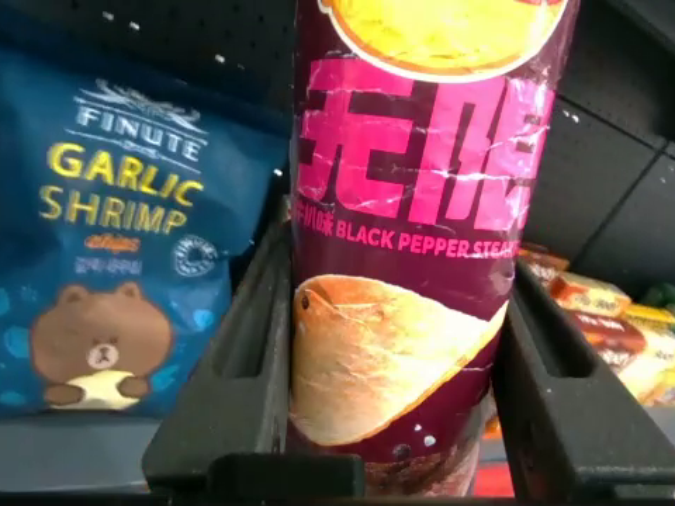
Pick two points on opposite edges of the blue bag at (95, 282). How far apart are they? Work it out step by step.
Physical span ≈ 22.4 cm
Endpoints: (77, 408), (127, 62)
Span in pixels = √((127 − 77)² + (408 − 62)²) = 350 px
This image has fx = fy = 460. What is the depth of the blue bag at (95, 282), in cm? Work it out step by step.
Depth = focal length × physical span / span in pixels = 460 × 22.4 / 350 = 29.4 cm
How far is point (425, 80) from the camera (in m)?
0.074
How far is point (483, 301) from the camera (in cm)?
8.8
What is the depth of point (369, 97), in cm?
7.7
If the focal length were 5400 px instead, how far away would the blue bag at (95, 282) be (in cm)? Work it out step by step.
Depth = focal length × physical span / span in pixels = 5400 × 22.4 / 350 = 345.6 cm
